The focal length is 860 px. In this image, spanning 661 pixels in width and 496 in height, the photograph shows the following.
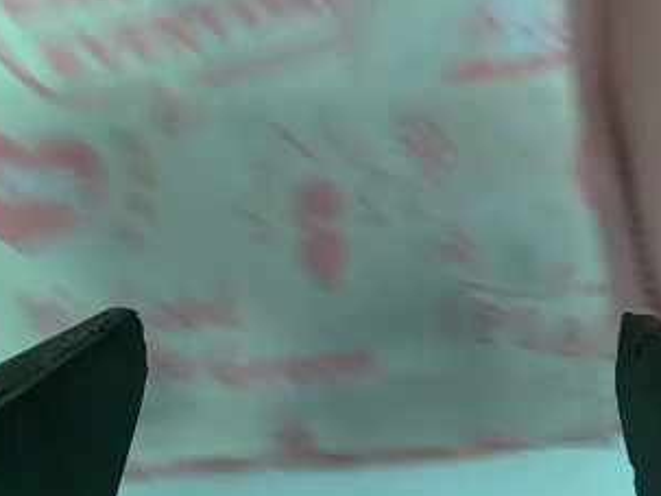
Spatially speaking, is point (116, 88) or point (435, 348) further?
point (435, 348)

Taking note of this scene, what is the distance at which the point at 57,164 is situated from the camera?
0.592 ft

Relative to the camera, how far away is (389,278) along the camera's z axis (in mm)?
201

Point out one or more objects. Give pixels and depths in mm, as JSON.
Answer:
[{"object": "pink hem strip", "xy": [317, 451], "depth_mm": 226}, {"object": "jacket", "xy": [206, 31], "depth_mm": 169}]

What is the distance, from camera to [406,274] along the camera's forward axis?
0.200 m

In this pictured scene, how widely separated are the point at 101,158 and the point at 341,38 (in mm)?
55

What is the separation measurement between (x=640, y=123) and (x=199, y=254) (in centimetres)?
10.2

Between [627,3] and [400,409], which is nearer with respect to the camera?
[627,3]

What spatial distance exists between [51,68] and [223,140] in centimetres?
3.6

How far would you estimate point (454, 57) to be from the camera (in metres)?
0.175

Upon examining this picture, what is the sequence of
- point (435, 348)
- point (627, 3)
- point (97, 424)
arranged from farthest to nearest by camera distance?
point (435, 348) → point (627, 3) → point (97, 424)

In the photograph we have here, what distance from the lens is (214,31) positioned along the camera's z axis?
0.169 metres

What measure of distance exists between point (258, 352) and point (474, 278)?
0.055 m

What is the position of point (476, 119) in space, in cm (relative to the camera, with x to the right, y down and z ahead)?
(3.2, -2.8, 18.2)

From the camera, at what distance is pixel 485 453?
0.761 feet

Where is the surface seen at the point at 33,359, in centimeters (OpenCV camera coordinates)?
(-4.0, 1.5, 12.1)

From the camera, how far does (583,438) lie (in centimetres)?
23.3

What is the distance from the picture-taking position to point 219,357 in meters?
0.208
